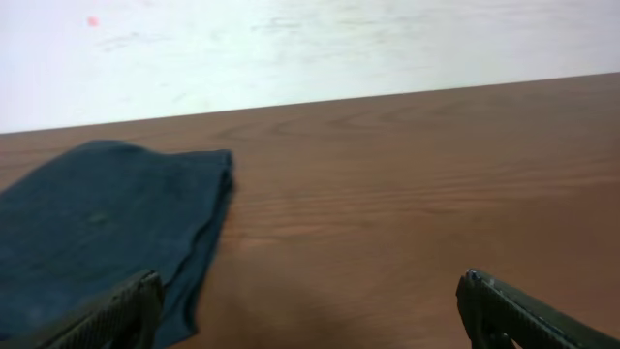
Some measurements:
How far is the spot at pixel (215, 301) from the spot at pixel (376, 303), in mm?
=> Roughly 138 millimeters.
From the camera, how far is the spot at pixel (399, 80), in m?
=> Its depth is about 0.610 meters.
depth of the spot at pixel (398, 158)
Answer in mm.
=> About 448 millimeters.
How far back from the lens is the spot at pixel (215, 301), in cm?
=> Looks like 27.0 centimeters.
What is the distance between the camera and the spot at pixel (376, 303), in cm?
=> It's roughly 26.6 centimeters from the lens.
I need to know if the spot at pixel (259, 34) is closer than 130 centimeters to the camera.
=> Yes
